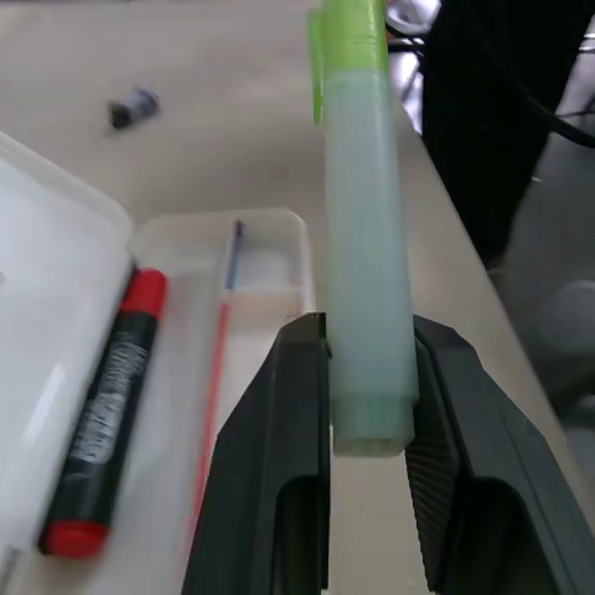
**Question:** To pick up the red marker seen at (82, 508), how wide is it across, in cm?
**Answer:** 1.7

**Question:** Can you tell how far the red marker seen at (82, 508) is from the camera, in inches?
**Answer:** 5.9

